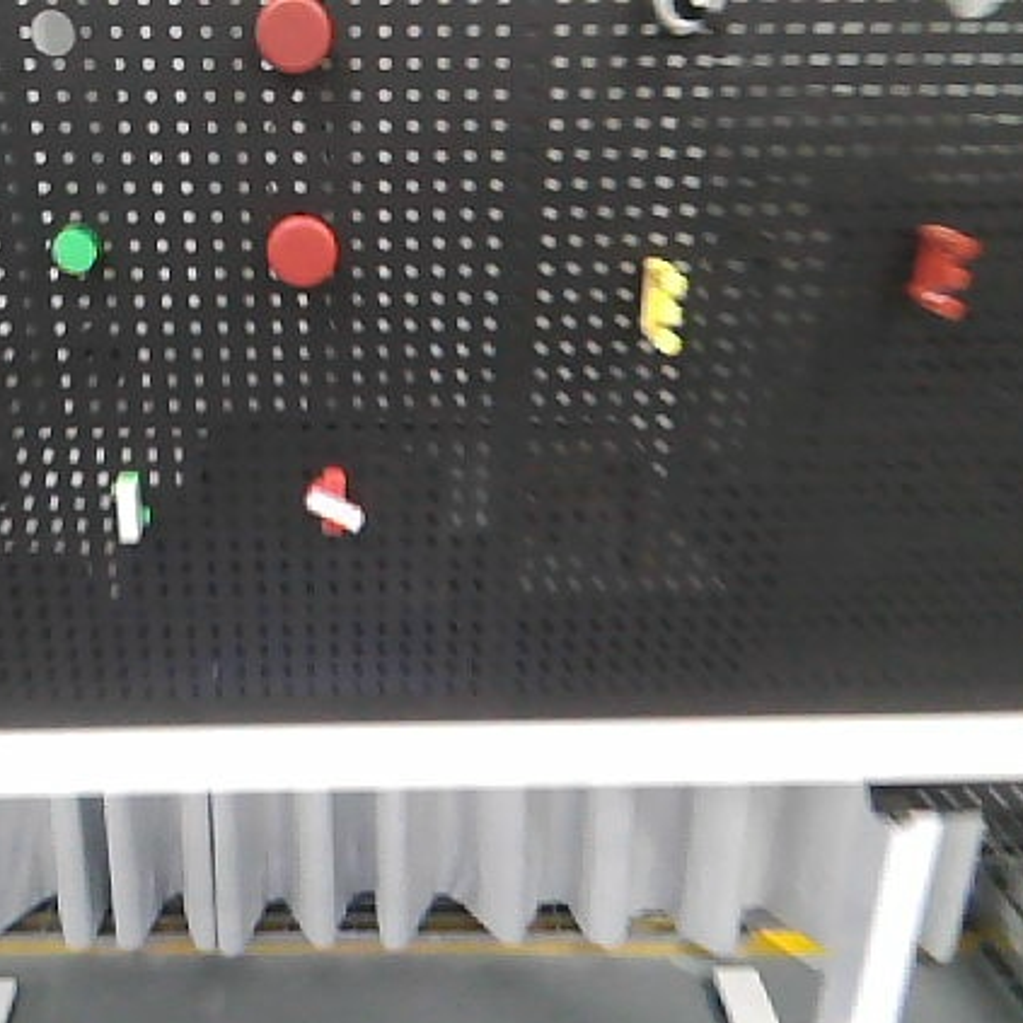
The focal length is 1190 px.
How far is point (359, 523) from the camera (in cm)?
75.8
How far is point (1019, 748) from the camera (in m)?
0.82
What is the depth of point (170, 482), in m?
0.74
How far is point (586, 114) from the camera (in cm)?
66.0
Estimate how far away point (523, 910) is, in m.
1.76
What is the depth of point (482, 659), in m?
0.81
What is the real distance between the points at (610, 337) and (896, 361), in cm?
18.3
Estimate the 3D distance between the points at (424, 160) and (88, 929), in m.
1.41
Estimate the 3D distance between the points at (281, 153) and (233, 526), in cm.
22.8
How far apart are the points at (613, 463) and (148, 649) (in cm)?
32.8
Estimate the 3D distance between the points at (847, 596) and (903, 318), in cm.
18.9
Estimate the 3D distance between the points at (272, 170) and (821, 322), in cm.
34.1
